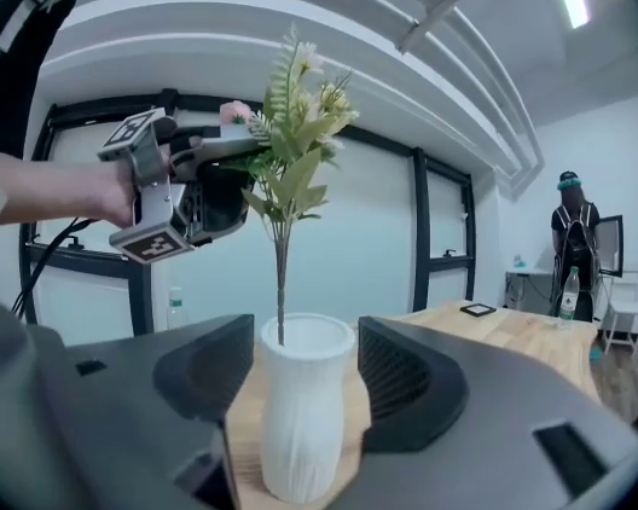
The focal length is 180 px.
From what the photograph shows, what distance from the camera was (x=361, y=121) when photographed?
92.9 centimetres

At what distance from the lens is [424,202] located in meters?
1.199

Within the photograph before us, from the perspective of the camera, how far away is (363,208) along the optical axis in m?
1.116

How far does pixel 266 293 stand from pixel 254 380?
562 mm

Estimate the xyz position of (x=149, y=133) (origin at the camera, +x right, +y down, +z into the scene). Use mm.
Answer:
(-153, -104, 101)

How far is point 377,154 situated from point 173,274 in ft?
4.775

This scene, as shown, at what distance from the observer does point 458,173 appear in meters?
1.465

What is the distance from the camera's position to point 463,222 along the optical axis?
1.648m

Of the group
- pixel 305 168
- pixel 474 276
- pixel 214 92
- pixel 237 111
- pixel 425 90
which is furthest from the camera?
pixel 474 276

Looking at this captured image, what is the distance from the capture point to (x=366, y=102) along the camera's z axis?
75.1cm

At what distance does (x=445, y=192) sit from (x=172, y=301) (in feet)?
6.812

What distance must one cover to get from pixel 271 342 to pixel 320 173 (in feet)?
3.326

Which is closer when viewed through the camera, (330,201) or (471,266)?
(330,201)

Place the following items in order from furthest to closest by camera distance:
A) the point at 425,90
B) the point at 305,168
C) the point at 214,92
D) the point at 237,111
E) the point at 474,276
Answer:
1. the point at 474,276
2. the point at 425,90
3. the point at 214,92
4. the point at 237,111
5. the point at 305,168

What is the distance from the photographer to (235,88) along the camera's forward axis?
0.626 m

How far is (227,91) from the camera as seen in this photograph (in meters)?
0.634

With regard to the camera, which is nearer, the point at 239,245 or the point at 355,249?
the point at 239,245

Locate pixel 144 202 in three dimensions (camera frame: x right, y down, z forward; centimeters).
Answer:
(-14.6, -3.9, 11.0)

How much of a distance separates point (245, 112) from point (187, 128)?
0.276ft

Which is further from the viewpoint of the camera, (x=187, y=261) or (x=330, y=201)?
(x=330, y=201)

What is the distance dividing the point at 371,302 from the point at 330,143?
116.0 centimetres

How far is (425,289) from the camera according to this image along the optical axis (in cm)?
126.9

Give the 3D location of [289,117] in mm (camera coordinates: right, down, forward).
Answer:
(-26, -124, 136)
